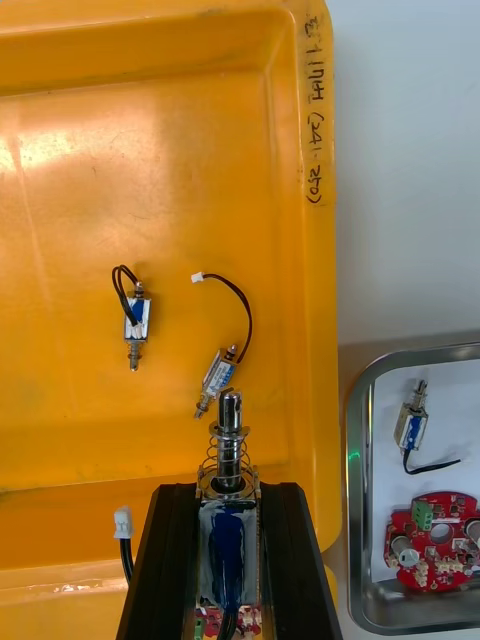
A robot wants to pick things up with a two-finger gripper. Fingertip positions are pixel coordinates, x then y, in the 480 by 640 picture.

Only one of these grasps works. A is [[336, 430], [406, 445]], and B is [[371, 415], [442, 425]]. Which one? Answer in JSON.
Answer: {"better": "B", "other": "blocked"}

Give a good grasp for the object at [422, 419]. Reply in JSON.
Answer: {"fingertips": [[383, 418], [430, 424]]}

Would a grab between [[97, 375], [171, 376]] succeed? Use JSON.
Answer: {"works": false, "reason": "slips"}

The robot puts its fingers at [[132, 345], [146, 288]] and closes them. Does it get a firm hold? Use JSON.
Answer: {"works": false, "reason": "too_narrow"}

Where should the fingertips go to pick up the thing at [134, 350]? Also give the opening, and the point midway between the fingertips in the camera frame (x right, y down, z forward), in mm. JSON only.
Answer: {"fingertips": [[107, 318], [170, 316]], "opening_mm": 40, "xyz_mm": [-59, 5, 253]}

